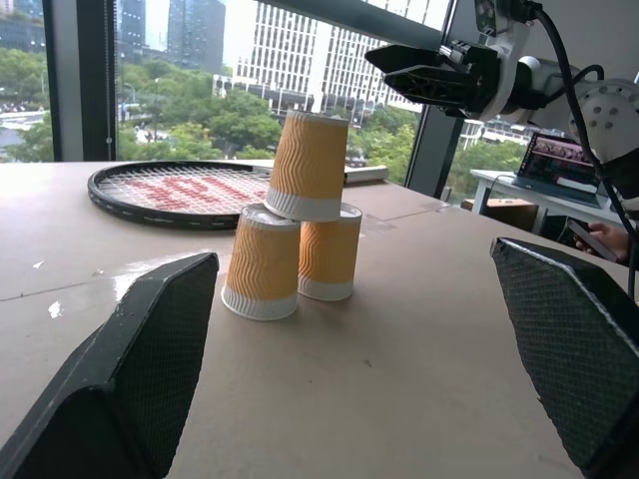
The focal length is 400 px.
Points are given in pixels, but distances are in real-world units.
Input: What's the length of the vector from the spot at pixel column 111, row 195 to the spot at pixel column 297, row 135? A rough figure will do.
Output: 317 mm
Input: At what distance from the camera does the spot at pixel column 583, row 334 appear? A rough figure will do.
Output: 69 mm
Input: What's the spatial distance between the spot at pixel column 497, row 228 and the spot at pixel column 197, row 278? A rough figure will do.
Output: 719 mm
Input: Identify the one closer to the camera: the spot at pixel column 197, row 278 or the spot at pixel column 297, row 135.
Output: the spot at pixel column 197, row 278
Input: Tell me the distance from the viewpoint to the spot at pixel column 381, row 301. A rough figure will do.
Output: 404 mm
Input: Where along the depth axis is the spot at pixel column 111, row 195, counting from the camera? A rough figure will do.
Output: 504 mm
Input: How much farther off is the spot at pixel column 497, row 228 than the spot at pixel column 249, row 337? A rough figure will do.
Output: 407 mm
